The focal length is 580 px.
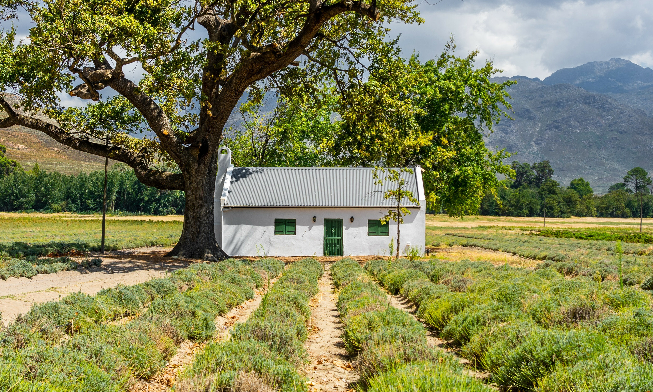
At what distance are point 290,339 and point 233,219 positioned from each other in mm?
22391

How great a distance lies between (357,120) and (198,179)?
7112mm

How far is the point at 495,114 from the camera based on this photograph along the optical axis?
1471 inches

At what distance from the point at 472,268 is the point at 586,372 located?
48.7 feet

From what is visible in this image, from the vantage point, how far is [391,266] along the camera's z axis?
21.6m

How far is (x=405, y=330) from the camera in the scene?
868 centimetres

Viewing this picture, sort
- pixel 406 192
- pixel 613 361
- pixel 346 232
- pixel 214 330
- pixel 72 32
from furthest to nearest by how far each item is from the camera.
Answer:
pixel 346 232 > pixel 406 192 > pixel 72 32 > pixel 214 330 > pixel 613 361

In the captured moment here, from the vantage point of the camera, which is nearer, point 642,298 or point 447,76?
point 642,298

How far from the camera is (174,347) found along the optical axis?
29.2ft

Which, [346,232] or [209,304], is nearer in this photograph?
[209,304]

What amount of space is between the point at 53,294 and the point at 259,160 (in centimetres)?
2904

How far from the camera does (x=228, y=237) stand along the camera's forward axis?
3058 centimetres

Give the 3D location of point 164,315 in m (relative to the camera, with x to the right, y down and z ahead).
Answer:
(-2.85, 2.06, 10.29)

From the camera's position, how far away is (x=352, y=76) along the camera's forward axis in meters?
22.8

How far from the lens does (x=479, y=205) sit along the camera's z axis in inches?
1459

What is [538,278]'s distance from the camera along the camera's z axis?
16578mm

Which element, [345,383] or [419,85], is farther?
[419,85]

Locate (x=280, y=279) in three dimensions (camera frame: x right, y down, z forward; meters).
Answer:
(-1.42, 2.44, 17.73)

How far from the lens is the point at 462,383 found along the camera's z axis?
19.3ft

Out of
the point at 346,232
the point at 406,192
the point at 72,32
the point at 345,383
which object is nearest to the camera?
the point at 345,383

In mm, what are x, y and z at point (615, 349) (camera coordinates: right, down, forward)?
(3281, 1722, 7014)

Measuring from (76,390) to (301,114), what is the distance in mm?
34863

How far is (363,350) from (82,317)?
477 centimetres
